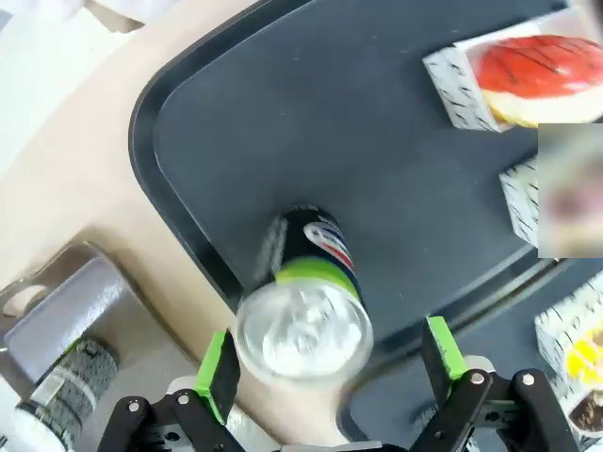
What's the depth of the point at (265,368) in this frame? Approximately 11.8cm.
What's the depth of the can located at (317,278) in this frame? Approximately 12.3cm.
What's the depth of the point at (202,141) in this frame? Approximately 21.0cm.
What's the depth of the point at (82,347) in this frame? Approximately 24.1cm.
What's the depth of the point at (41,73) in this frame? Approximately 19.3cm.
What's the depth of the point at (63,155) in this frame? Approximately 21.5cm.
